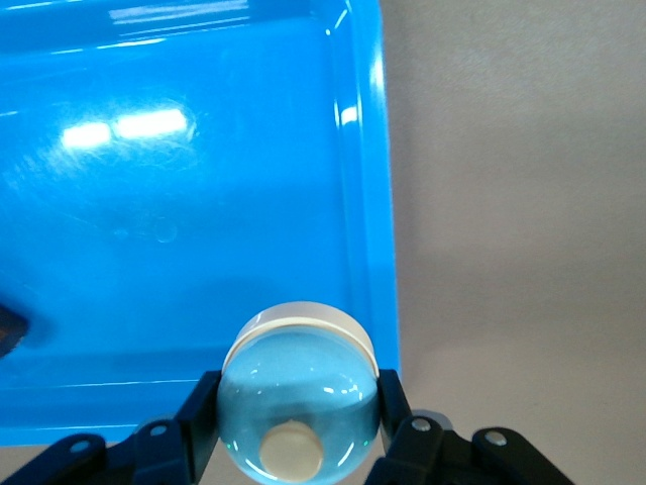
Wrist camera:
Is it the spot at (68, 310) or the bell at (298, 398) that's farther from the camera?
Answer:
the spot at (68, 310)
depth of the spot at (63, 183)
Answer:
23.7 cm
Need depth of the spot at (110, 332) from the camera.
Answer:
26.4 cm
